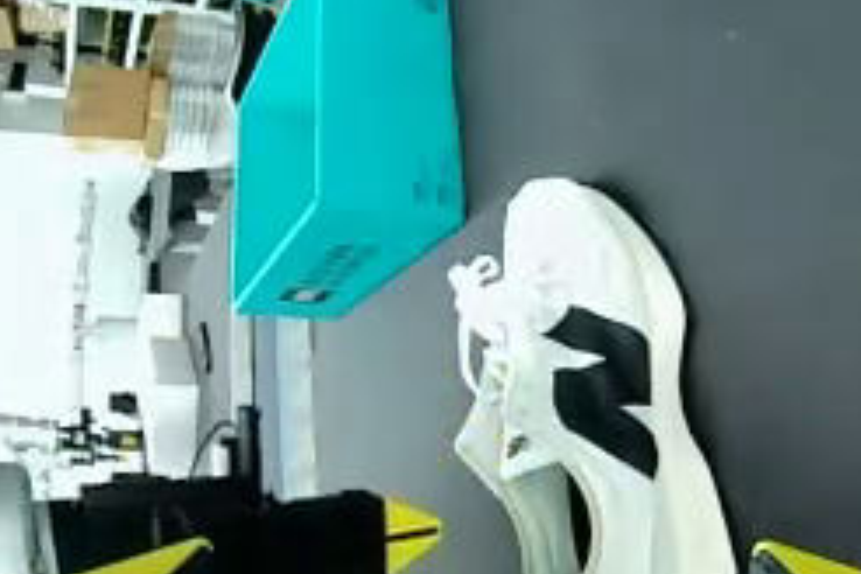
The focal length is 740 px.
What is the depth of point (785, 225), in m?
0.359
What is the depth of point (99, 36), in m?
4.254
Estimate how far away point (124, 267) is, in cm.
447.8
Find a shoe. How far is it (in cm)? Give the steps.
Position in the image: (582, 327)
Opposite edges: (463, 431), (680, 388)
Span in the image = sqrt((680 - 463)**2 + (431 - 388)**2) = 221 px
Physical span ~ 12.4 cm
Distance from the camera = focal length * physical span / span in the image = 740 * 12.4 / 221 = 41.5 cm
